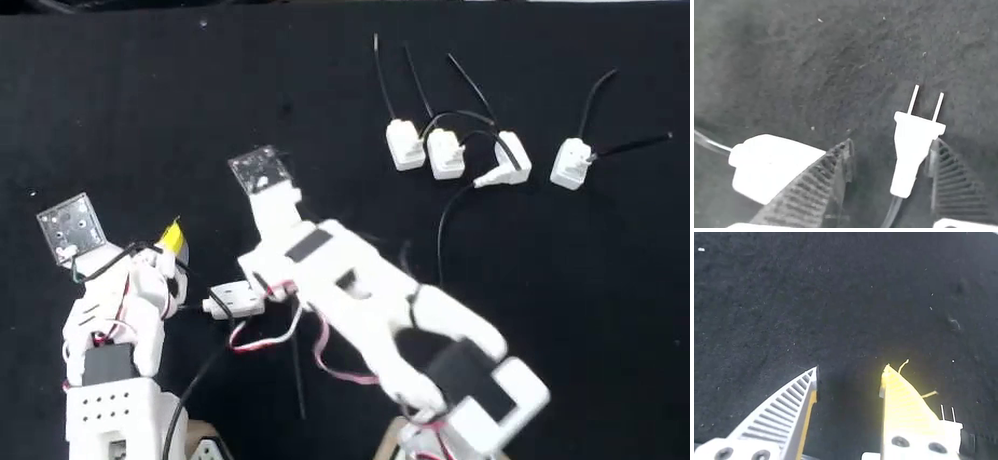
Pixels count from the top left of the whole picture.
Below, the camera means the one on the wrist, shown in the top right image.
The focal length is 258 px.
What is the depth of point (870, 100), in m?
0.131
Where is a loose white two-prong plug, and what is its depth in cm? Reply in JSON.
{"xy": [913, 147], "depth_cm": 12.6}
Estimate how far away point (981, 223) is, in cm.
8.1
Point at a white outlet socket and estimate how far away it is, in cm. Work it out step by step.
Position in the image: (771, 166)
Endpoints: (734, 189), (790, 140)
Size in the image = √((790 − 734)² + (189 − 140)²) = 74 px
True size ≈ 3.6 cm
Distance from the camera = focal length × true size / size in the image = 258 × 3.6 / 74 = 12.6 cm
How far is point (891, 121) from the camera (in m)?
0.131
